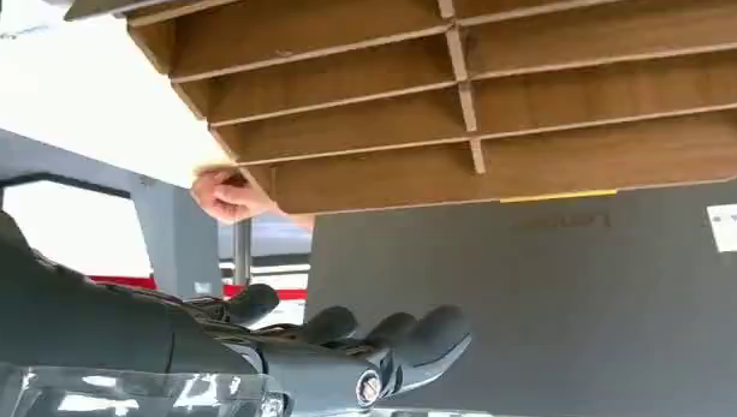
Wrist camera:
(1) When you look at this photo, can you tell me which of the two, the spot at x=46, y=114 or the spot at x=415, y=255, is positioned farther away from the camera that took it? Answer in JSON.
Solution: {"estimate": "spot at x=46, y=114"}
(2) How far into the scene is the spot at x=429, y=13, counting from the camera in m? Answer in JSON.
Solution: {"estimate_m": 0.151}
(3) Who's farther from the camera here, the spot at x=112, y=88 or the spot at x=354, y=17? Answer in JSON.
Solution: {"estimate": "spot at x=112, y=88"}
(4) Measure the straight-line distance from the spot at x=354, y=17 to the spot at x=536, y=359. Give it in m. Answer in JSON.
Solution: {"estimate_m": 0.226}
